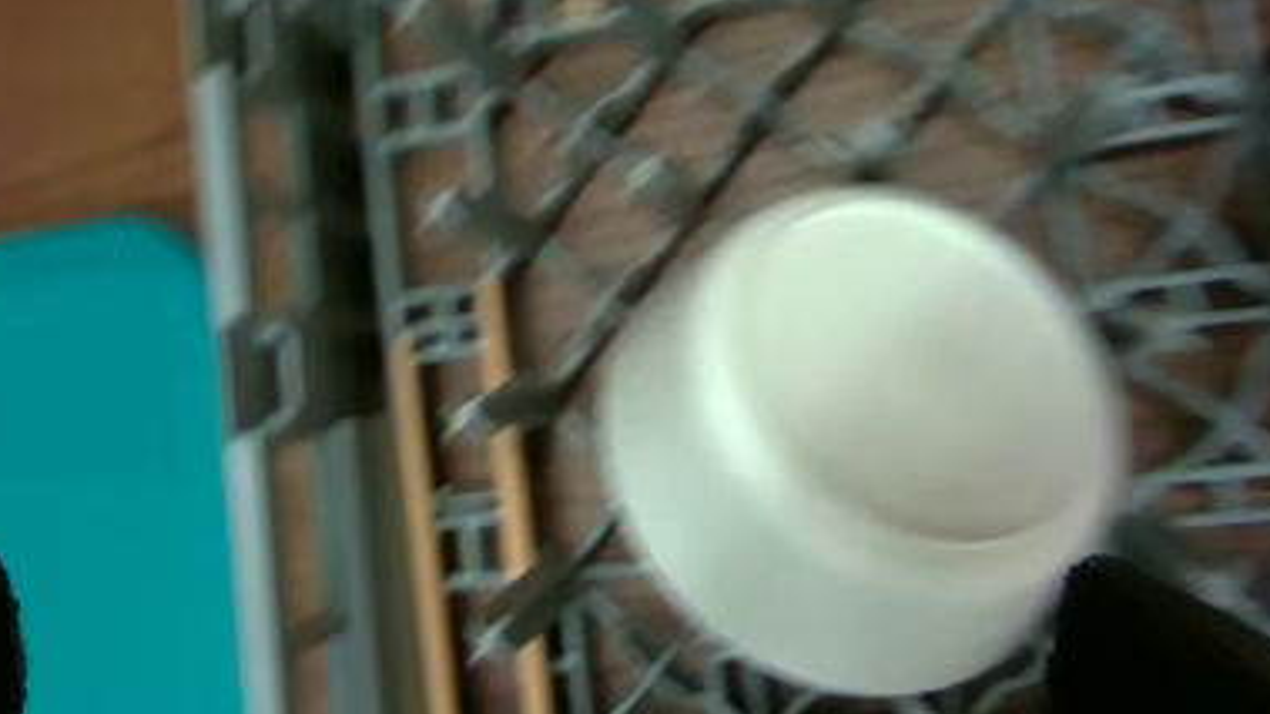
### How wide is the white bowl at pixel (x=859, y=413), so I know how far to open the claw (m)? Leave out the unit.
0.113

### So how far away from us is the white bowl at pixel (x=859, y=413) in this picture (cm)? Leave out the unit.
22.4

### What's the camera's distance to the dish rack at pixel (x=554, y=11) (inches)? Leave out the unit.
14.0

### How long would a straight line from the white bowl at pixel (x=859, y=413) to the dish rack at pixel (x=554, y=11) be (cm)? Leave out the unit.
18.0

